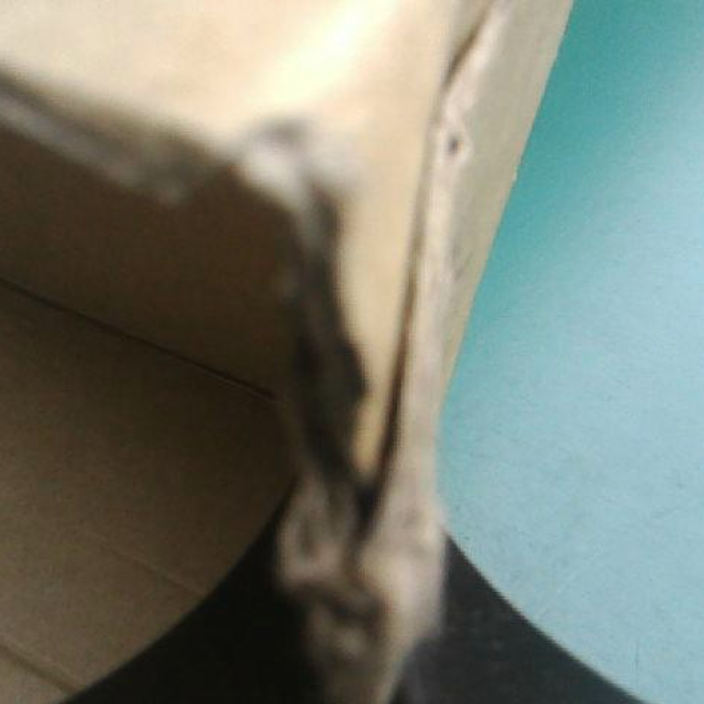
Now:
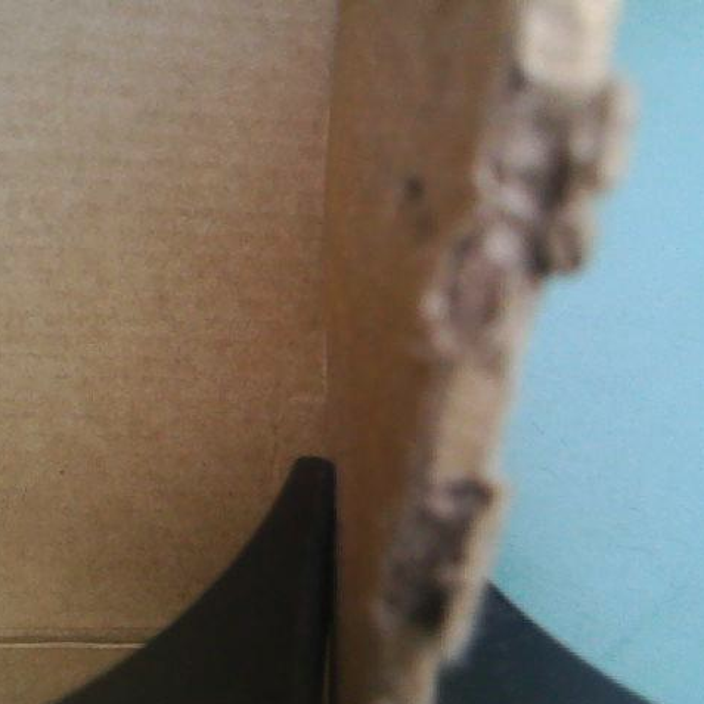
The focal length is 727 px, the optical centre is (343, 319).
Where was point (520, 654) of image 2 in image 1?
on the gripper
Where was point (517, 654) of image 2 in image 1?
on the gripper
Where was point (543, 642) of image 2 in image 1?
on the gripper
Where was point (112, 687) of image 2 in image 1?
on the gripper
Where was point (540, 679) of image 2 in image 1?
on the gripper
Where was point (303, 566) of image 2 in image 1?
on the gripper
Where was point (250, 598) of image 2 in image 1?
on the gripper
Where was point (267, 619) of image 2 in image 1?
on the gripper
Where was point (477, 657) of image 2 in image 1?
on the gripper
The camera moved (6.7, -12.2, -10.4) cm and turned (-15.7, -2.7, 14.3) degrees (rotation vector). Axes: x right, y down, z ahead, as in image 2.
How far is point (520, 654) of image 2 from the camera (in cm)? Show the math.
Same point in image 1: it moves with the camera, so can't triangulate
Estimated depth ≈ 6.8 cm
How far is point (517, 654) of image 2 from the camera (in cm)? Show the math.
Same point in image 1: it moves with the camera, so can't triangulate
Estimated depth ≈ 6.8 cm
